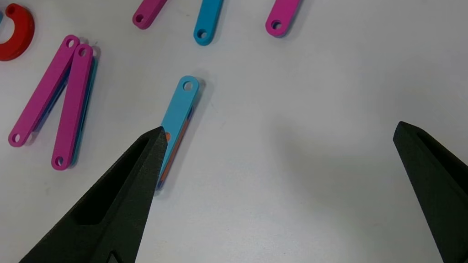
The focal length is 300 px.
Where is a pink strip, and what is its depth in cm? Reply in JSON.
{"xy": [43, 95], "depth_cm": 30.2}
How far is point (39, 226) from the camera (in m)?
0.293
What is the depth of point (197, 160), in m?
0.269
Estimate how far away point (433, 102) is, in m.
0.236
